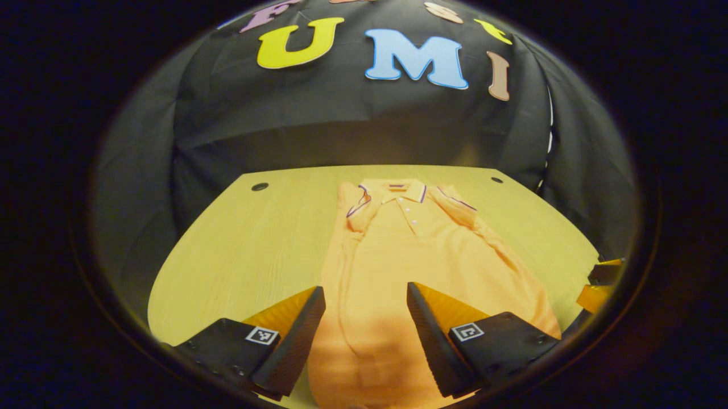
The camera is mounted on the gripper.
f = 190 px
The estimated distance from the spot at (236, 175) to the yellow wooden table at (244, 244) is 20.8 inches.
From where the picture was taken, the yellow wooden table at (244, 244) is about 11.5 inches away.
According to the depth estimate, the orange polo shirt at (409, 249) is 11.5 inches from the camera.
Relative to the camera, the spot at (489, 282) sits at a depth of 8.4 inches.
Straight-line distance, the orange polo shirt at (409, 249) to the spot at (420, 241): 1.2 inches.
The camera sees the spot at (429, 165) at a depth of 26.7 inches.
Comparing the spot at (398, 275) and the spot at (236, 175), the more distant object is the spot at (236, 175).
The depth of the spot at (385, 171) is 23.9 inches.
